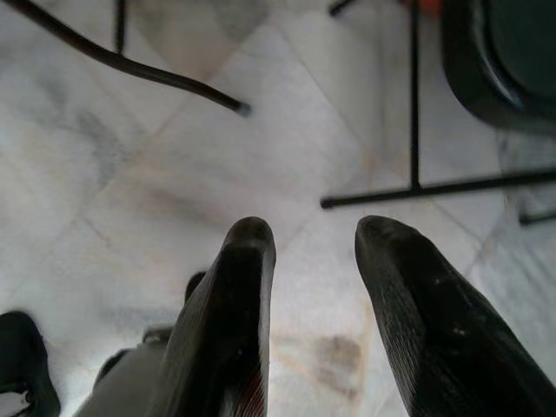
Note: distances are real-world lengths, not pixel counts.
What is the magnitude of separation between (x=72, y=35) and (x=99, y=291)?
41.1 cm

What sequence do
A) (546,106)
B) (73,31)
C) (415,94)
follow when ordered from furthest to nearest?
(415,94) > (73,31) > (546,106)

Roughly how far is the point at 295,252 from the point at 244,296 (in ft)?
1.981

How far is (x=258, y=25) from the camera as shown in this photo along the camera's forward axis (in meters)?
0.707

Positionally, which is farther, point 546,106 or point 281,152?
point 281,152

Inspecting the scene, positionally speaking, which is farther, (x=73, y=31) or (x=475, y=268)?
(x=475, y=268)

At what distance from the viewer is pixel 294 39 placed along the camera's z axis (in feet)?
2.341

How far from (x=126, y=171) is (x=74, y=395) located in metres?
0.395

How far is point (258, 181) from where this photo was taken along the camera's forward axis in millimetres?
668

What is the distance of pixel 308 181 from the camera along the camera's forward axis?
679 millimetres

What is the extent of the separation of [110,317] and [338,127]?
552mm

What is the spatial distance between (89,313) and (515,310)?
82.2cm

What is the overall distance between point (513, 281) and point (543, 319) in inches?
3.83

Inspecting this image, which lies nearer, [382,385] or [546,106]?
[546,106]

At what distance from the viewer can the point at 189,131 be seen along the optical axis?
0.665 meters

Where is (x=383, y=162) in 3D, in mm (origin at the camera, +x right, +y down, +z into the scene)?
(215, -82, 701)

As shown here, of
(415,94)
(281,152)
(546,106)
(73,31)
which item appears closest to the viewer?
(546,106)

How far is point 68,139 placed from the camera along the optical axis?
642 millimetres

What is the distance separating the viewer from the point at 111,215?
0.632 meters

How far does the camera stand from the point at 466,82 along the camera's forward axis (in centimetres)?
30.5

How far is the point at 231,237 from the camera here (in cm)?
8.2

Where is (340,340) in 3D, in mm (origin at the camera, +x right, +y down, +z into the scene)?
(120, 255, 649)

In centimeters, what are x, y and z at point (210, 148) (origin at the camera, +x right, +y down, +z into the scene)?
(-12.6, -10.6, 66.6)
